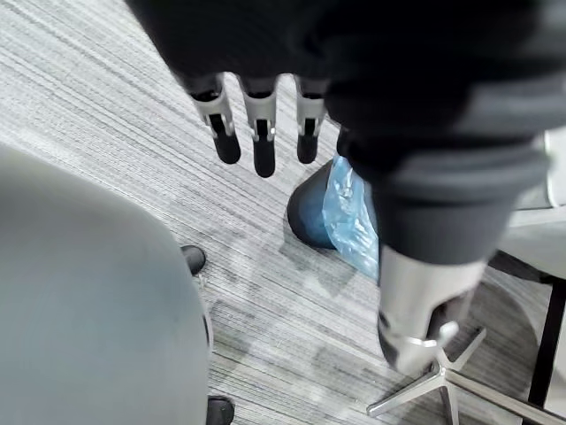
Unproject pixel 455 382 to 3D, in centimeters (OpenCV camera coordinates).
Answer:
(40.8, 40.8, 67.3)

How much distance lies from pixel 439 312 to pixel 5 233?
178mm

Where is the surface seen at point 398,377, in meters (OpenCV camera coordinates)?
(0.278, 0.411, 0.701)

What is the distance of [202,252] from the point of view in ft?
1.75

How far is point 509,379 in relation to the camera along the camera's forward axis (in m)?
0.85

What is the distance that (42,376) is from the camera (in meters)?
0.11

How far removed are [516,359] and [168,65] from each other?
1214mm

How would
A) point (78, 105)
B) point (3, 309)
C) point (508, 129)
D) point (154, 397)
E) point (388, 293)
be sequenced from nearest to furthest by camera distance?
point (508, 129) < point (388, 293) < point (3, 309) < point (154, 397) < point (78, 105)

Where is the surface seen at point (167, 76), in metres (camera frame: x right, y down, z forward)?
(-0.257, -0.296, 0.560)

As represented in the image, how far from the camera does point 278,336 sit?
1.948 ft

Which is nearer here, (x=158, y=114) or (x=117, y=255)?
(x=117, y=255)

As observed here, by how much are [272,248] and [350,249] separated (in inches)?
10.66

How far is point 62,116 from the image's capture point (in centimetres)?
48.3

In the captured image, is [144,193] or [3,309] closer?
[3,309]

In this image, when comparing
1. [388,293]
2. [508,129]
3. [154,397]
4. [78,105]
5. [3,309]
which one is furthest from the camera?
[78,105]

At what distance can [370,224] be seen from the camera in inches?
13.88

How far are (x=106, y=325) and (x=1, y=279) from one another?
0.157ft

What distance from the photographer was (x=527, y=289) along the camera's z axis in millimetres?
931

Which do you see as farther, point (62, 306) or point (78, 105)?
point (78, 105)

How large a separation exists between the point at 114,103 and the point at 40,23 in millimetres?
187

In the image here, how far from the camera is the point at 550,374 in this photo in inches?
33.27

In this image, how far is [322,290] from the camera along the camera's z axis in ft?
2.12
